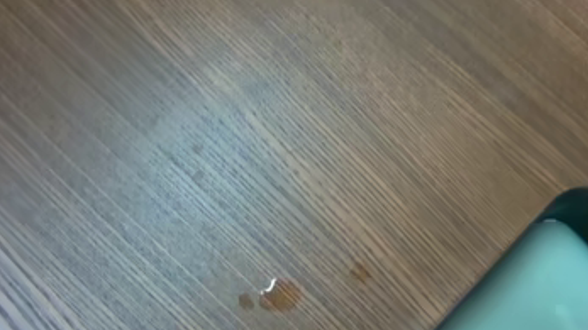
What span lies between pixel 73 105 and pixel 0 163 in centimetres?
4.5

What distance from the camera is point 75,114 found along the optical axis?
0.987ft

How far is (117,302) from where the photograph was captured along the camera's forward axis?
0.896ft

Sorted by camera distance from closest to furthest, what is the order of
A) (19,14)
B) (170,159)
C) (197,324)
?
1. (197,324)
2. (170,159)
3. (19,14)

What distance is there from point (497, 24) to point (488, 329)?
0.588ft

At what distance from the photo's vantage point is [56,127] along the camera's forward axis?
29.9 cm

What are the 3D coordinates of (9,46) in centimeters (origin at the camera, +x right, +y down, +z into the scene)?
(-14.6, -6.1, 31.1)

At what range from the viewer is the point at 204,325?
0.270m

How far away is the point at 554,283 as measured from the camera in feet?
0.897

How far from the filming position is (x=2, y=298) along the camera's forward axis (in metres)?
0.273

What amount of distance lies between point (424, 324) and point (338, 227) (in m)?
0.067

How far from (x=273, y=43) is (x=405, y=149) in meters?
0.095

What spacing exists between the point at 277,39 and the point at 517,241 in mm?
173

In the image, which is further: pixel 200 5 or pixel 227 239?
pixel 200 5

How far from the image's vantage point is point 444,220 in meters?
0.287

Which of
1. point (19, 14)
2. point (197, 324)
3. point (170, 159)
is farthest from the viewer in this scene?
point (19, 14)

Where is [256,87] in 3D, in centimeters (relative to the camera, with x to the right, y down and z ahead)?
(-1.9, -4.2, 30.8)

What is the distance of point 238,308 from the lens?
272 millimetres

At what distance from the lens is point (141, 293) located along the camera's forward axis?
27.4 centimetres

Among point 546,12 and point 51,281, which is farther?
point 546,12

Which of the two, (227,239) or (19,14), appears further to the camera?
(19,14)

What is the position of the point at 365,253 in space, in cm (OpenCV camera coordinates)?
(3.7, 4.6, 28.1)

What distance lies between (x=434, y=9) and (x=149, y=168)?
0.185 m
